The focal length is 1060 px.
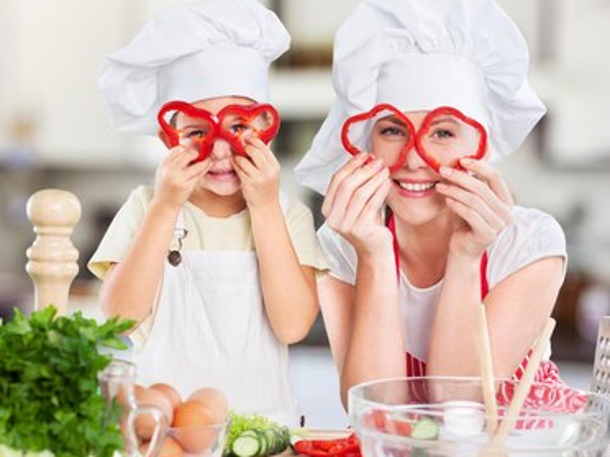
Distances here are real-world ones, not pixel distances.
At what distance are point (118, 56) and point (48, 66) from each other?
245 cm

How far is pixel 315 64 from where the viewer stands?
11.1 ft

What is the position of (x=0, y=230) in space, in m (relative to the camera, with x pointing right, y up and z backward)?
(-1.13, -0.01, -3.91)

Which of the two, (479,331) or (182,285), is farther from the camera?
(182,285)

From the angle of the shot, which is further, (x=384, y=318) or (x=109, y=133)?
(x=109, y=133)

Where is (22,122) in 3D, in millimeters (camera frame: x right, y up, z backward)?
(-896, 338, -3331)

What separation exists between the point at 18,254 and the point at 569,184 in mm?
2047

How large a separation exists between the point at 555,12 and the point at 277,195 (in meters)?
2.46

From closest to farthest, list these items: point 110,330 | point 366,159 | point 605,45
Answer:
1. point 110,330
2. point 366,159
3. point 605,45

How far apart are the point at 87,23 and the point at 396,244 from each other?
8.34 feet

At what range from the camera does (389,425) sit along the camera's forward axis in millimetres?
889

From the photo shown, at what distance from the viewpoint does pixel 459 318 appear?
1017mm

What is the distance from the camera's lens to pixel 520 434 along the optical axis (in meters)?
0.90

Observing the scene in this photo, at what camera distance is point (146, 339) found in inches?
42.1

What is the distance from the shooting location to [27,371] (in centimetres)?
79

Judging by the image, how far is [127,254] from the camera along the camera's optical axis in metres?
1.03

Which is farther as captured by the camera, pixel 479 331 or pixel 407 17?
pixel 407 17

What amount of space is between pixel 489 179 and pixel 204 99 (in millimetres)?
283

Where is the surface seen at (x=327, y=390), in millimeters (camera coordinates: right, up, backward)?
(62, -455, -2988)

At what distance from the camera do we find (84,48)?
3.44 meters

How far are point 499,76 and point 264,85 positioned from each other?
24 cm

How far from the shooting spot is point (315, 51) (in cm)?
340

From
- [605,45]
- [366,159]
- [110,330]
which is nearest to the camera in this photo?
[110,330]
